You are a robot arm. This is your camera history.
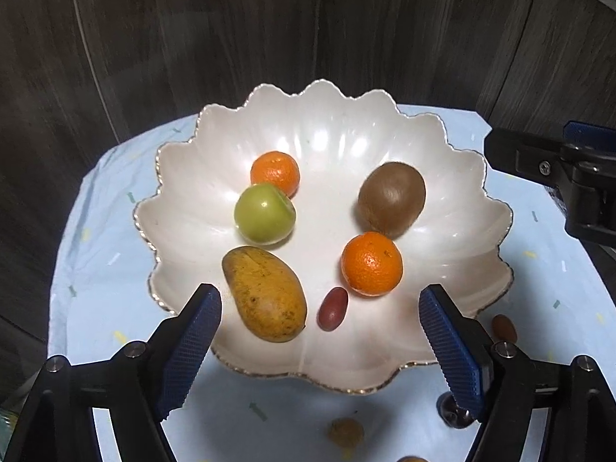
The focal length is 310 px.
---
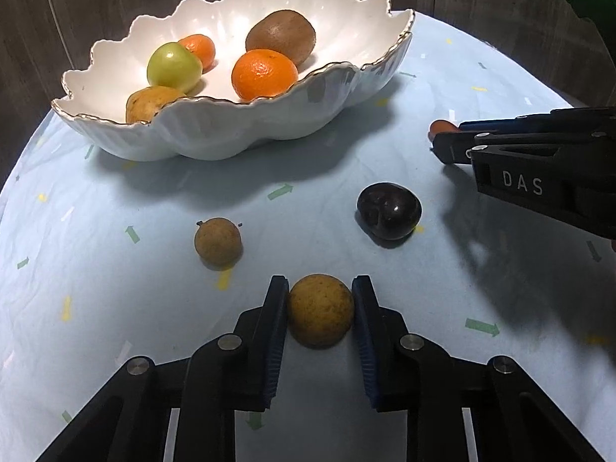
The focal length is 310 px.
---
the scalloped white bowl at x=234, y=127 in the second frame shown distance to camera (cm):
13.1
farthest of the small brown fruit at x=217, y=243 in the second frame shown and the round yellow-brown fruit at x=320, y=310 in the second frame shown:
small brown fruit
